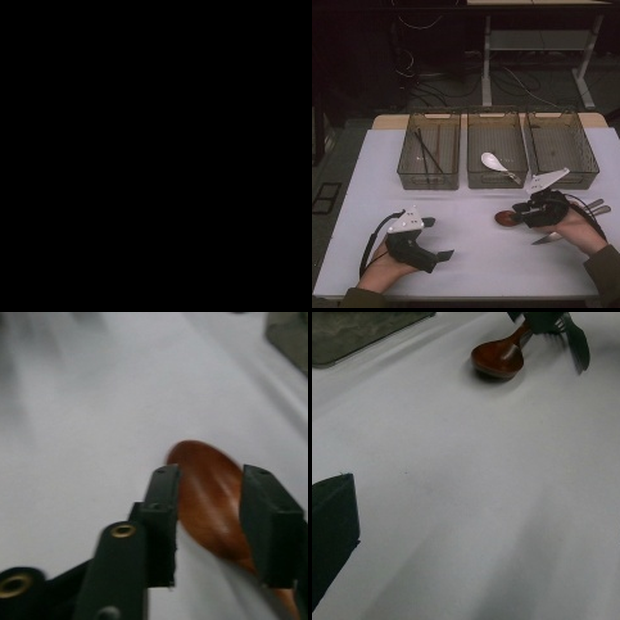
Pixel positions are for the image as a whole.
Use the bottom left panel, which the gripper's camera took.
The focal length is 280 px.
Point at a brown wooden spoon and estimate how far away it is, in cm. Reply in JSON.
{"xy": [212, 494], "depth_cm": 11.3}
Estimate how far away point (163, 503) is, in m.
0.073
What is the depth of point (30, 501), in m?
0.162
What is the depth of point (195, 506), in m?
0.117
